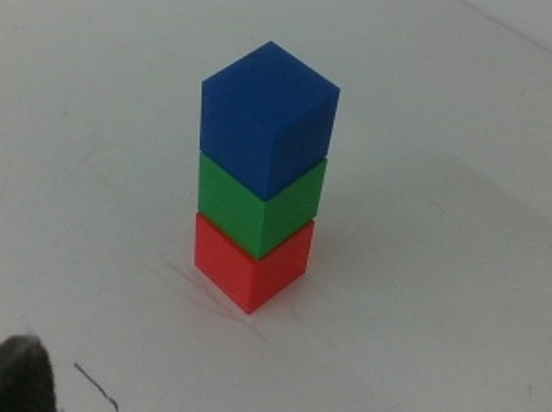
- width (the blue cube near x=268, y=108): 7 cm
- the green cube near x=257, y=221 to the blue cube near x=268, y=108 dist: 7 cm
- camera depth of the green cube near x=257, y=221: 45 cm
